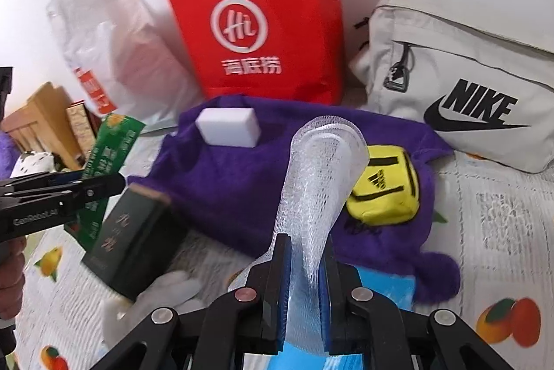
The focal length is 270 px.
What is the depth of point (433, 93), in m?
0.29
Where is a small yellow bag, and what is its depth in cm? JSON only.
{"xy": [384, 196], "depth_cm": 25.3}
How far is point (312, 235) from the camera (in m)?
0.13
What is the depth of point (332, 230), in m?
0.27
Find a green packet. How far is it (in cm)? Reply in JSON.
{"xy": [119, 131], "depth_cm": 19.5}
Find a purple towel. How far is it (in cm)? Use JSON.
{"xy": [226, 190], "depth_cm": 32.6}
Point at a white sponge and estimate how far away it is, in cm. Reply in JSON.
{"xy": [221, 125], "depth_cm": 35.0}
